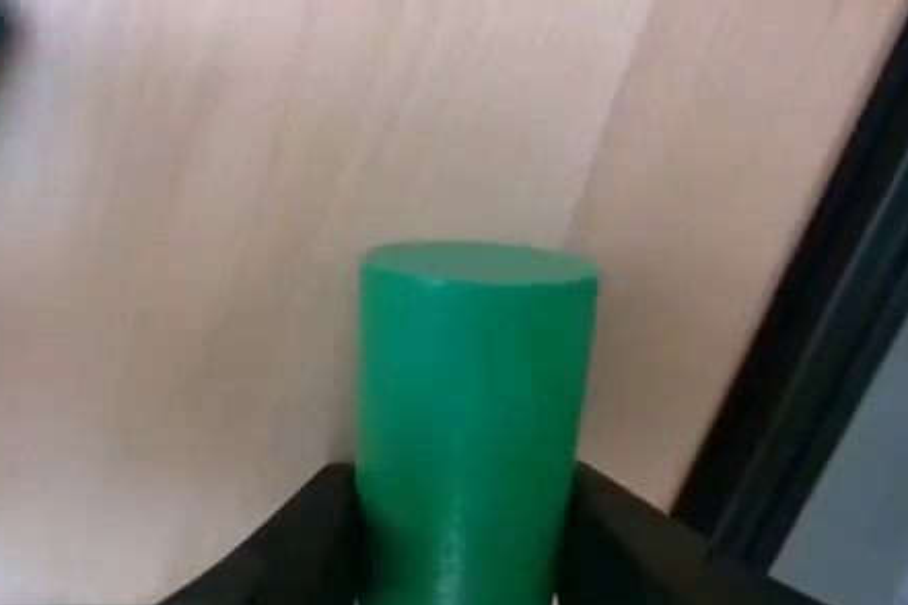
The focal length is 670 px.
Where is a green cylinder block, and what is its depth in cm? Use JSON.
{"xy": [478, 309], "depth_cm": 7.4}
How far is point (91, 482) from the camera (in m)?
0.098
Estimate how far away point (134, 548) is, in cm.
10.4
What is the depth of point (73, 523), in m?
0.100
